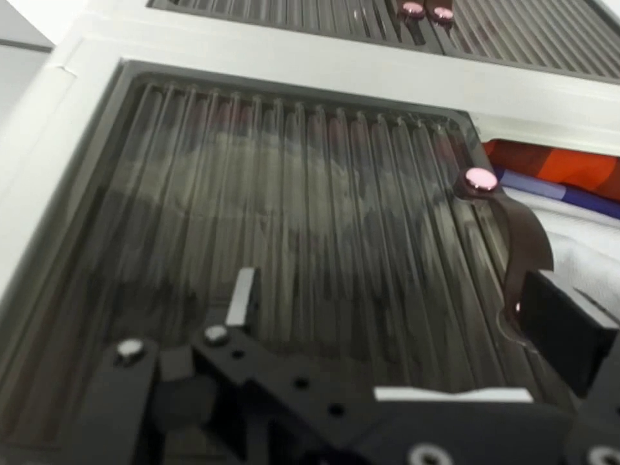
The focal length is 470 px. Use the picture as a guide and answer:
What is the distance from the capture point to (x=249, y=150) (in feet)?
0.775

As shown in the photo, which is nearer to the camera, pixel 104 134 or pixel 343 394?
pixel 343 394

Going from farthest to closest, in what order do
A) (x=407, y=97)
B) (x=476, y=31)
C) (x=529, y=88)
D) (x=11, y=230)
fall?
(x=476, y=31) → (x=529, y=88) → (x=407, y=97) → (x=11, y=230)

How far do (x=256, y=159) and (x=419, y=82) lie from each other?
12.2 centimetres

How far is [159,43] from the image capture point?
27.5 centimetres

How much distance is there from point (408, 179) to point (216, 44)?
5.59 inches

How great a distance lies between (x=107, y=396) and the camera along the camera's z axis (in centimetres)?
9.2

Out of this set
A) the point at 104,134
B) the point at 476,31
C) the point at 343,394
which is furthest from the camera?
the point at 476,31

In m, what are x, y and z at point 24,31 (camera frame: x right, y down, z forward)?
(-0.466, -0.329, 0.766)

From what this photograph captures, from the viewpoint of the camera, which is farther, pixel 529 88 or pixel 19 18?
pixel 19 18

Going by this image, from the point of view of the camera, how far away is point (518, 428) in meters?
0.089

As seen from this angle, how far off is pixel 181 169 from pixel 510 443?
179mm

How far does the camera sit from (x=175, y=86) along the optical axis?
25.6 centimetres

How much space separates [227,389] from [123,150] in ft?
0.505

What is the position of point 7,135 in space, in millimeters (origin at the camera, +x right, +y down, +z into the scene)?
(-134, -43, 208)

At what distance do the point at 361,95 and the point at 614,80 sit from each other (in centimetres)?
20.0

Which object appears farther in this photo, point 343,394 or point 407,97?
point 407,97

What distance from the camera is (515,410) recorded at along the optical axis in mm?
94

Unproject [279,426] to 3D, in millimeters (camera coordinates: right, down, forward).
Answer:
(-6, 38, 93)

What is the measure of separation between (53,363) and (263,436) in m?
0.094

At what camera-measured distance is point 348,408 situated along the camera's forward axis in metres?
0.085

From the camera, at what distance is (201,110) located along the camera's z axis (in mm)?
249

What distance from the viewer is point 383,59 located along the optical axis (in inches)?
11.85
